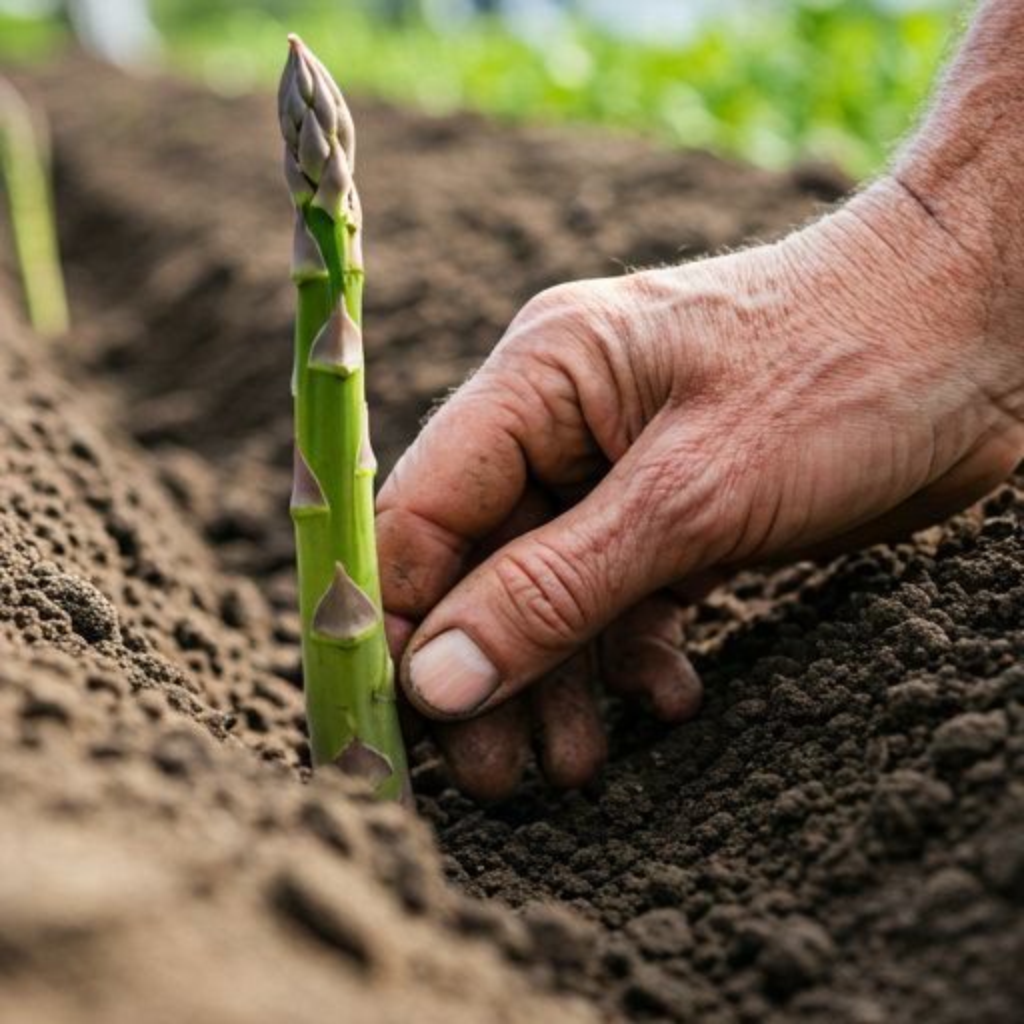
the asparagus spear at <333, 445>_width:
1.5 centimetres.
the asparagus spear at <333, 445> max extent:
15.0 centimetres.
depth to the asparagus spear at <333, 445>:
31.9 centimetres.
